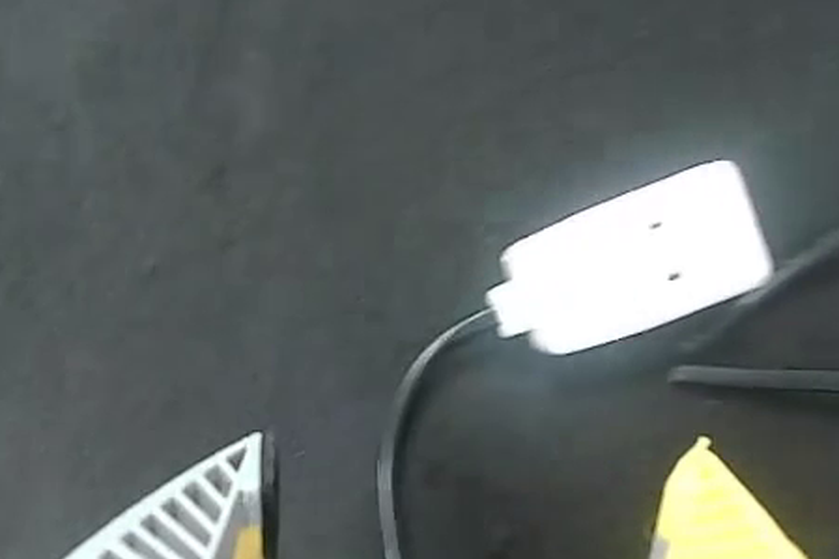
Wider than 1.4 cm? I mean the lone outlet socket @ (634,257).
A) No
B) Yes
B
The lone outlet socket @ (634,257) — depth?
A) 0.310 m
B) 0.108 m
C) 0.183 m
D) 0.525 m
C
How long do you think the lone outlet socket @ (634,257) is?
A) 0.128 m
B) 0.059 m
B
